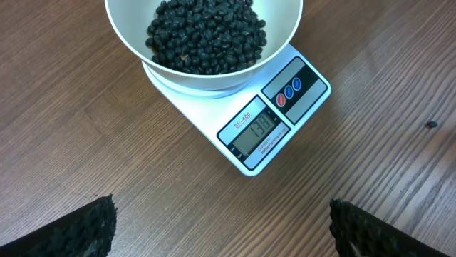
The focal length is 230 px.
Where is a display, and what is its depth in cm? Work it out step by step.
Location: (260, 128)
Endpoints: (239, 150), (269, 117)
Apparent span = √((269 − 239)² + (150 − 117)²) = 45 px
Actual span ≈ 5.0 cm
Distance = focal length × actual span / apparent span = 230 × 5.0 / 45 = 25.6 cm
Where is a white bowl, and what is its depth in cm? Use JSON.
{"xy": [132, 14], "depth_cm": 22.1}
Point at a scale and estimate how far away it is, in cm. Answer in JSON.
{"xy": [249, 116], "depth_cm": 25.8}
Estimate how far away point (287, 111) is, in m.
0.27
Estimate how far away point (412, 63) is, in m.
0.32
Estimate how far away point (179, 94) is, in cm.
25.6
